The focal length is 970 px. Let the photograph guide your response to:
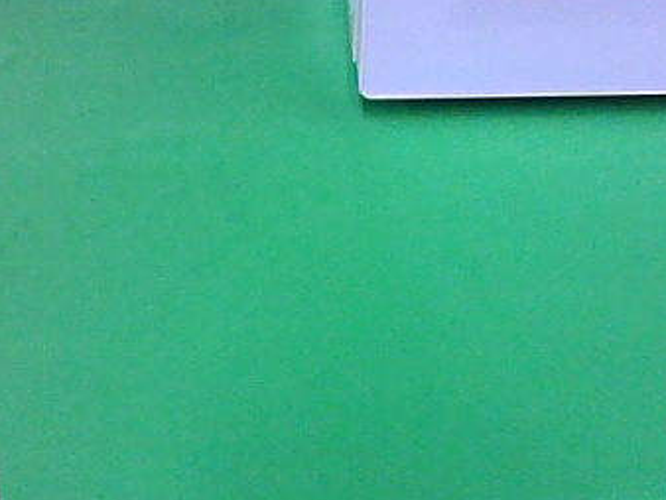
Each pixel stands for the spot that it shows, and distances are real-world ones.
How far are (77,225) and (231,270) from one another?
79 millimetres

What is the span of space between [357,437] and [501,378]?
0.211 ft

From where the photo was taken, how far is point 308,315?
41.6 centimetres

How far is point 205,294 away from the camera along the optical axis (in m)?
0.425

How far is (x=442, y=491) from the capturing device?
1.187ft

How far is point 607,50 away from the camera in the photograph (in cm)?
46.3

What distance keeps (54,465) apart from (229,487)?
68 millimetres

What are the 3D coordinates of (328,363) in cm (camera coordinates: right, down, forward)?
(-0.2, 4.7, 40.0)

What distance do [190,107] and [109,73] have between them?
2.15 inches

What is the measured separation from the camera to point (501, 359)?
1.310 feet

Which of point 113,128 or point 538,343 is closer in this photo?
point 538,343

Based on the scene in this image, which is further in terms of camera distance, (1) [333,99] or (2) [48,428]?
(1) [333,99]

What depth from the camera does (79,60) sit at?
53.4 cm

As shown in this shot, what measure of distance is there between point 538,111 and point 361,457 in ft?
0.715

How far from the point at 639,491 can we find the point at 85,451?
0.208 m

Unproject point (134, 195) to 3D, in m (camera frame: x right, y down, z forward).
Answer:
(-0.095, -0.026, 0.465)

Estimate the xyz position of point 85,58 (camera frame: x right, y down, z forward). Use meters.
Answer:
(-0.136, -0.106, 0.536)

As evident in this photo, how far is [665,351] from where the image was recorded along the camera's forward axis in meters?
0.399

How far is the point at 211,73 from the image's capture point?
20.62 inches

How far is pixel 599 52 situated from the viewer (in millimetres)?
464

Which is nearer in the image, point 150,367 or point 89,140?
point 150,367
